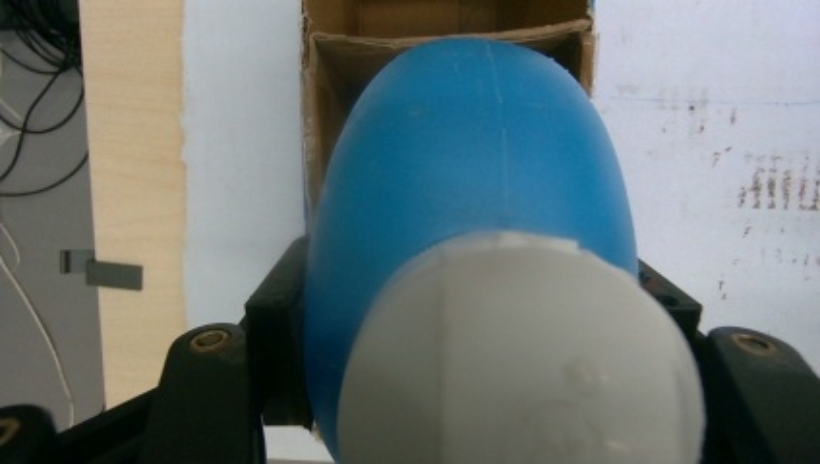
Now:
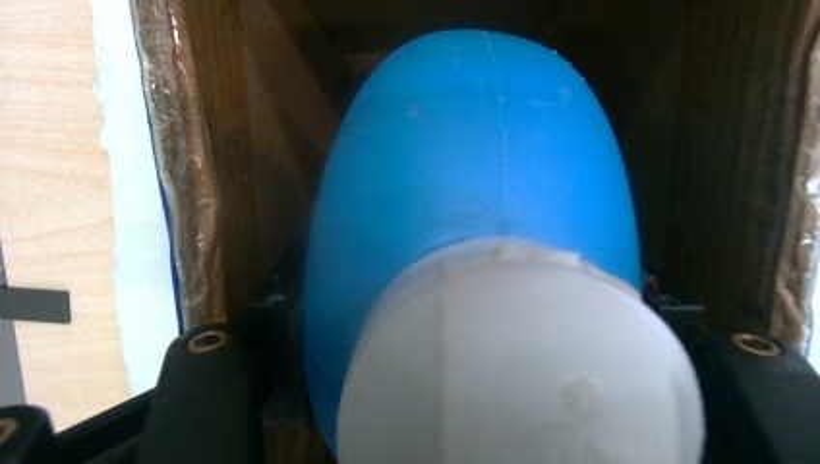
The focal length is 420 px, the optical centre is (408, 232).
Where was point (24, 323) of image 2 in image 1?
[105, 289]
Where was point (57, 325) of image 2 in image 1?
[131, 292]
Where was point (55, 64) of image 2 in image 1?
[147, 96]
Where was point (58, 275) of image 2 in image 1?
[135, 253]
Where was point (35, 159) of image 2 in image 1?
[126, 165]
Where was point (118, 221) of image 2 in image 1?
[189, 214]
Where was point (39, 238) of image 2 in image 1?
[123, 225]
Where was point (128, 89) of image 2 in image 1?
[204, 118]
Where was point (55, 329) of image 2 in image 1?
[129, 295]
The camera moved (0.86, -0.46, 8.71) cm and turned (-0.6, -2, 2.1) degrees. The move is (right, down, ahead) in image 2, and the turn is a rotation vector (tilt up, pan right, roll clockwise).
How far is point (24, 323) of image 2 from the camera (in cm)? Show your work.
In image 1: (105, 289)
Lens distortion: small
With the camera's turn undone = (105, 289) rotated by (0.6, 2, -2.1) degrees = (129, 294)
Shift in x = 129 − 24 = 105 px
Pixels from centre = 129 − 408 = -279 px
Depth = (focal length × move right − pixels from centre × move ahead) ÷ shift = (420 × 0.86 − (-279) × 8.71) ÷ 105 = (361.2 − (-2430.09)) ÷ 105 = 2791.29 ÷ 105 = 26.6 cm
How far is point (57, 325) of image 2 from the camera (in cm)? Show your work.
In image 1: (131, 292)
Lens distortion: small
With the camera's turn undone = (131, 292) rotated by (0.6, 2, -2.1) degrees = (154, 296)
Shift in x = 154 − 57 = 97 px
Pixels from centre = 154 − 408 = -254 px
Depth = (focal length × move right − pixels from centre × move ahead) ÷ shift = (420 × 0.86 − (-254) × 8.71) ÷ 97 = (361.2 − (-2212.34)) ÷ 97 = 2573.54 ÷ 97 = 26.5 cm
